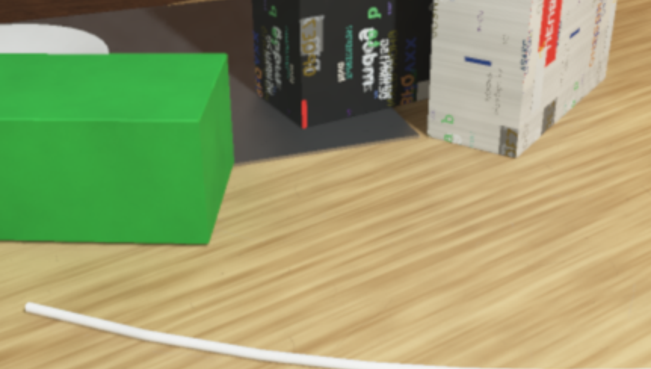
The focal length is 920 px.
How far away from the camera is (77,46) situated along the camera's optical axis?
659mm

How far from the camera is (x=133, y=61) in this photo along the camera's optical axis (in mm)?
487

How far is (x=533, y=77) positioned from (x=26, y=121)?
0.27m

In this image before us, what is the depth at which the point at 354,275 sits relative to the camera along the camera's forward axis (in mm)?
426

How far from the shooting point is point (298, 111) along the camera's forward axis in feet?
1.86

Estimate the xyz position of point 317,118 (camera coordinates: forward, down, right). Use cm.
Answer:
(57.0, -4.0, -0.5)

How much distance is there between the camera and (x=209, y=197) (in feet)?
1.46

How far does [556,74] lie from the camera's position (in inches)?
21.76

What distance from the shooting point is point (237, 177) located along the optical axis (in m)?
0.52

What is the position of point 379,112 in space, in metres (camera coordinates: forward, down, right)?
(0.589, -0.045, 0.034)

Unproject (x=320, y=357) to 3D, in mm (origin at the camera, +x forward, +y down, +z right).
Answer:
(366, 69, -2)

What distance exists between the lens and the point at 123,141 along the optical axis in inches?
16.68

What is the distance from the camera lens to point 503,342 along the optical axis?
1.249 feet
